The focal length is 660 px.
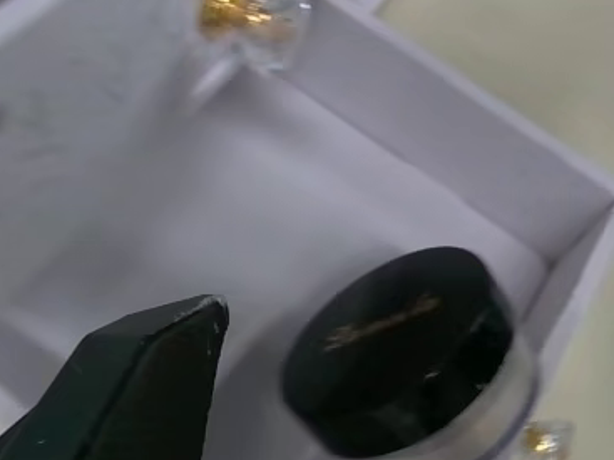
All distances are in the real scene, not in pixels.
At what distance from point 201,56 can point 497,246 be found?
0.366ft

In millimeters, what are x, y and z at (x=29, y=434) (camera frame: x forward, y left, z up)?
(64, 26, -19)

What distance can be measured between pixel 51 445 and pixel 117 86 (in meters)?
0.08

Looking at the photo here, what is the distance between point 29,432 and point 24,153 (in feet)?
0.20

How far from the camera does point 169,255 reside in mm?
196

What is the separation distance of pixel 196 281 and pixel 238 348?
2.4 centimetres

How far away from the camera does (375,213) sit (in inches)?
8.41

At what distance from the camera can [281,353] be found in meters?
0.18

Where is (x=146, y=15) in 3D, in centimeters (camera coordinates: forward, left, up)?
(12.4, 2.8, 3.8)

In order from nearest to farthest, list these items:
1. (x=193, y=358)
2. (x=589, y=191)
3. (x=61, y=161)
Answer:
(x=193, y=358) < (x=61, y=161) < (x=589, y=191)

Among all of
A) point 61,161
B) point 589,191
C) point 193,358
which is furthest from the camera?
point 589,191

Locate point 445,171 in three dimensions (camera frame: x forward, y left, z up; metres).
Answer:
(0.208, -0.044, 0.019)

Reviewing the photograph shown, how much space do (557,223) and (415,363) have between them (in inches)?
3.52

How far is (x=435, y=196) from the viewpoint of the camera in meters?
0.21

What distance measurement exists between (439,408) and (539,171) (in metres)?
0.09

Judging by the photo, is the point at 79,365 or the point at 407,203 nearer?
the point at 79,365

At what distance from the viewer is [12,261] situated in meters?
0.12

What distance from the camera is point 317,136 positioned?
221 mm

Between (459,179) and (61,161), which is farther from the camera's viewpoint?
(459,179)

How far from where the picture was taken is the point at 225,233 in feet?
0.67

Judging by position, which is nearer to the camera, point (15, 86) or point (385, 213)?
point (15, 86)

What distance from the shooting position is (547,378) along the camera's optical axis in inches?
5.77

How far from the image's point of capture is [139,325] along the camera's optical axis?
8.5 centimetres
